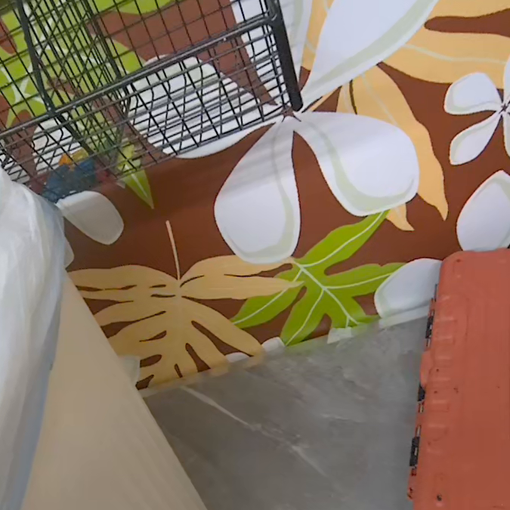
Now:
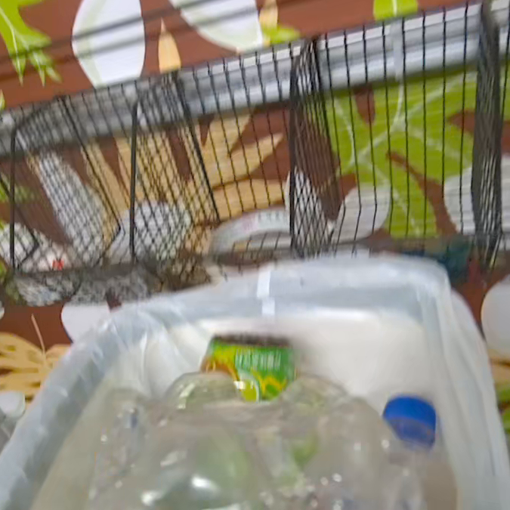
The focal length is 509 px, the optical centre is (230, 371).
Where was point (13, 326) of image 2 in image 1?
out of view
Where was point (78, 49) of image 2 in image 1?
out of view
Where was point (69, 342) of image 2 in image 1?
out of view
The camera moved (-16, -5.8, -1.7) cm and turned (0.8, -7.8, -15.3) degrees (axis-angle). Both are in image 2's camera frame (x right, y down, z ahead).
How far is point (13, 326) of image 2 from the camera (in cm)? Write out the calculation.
In image 1: out of view, so can't triangulate
Depth ≈ 70.7 cm
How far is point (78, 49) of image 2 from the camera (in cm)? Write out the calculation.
In image 1: out of view, so can't triangulate
Depth ≈ 43.9 cm
